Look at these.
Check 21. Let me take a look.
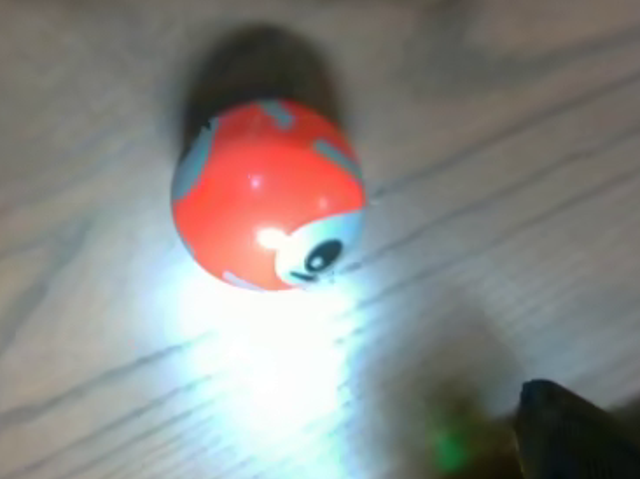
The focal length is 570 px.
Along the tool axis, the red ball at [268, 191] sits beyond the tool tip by 2.8 inches.
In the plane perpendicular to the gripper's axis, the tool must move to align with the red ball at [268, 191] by 0.2 inches right and 0.5 inches up.
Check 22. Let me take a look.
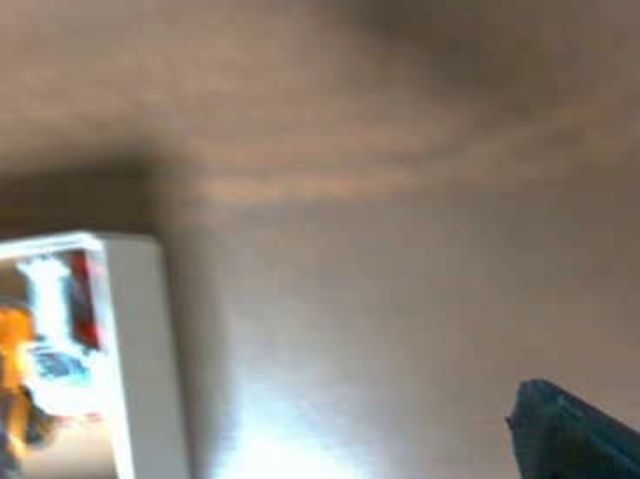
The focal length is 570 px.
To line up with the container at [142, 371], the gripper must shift left.
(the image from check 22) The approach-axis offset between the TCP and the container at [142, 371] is 6.1 inches.
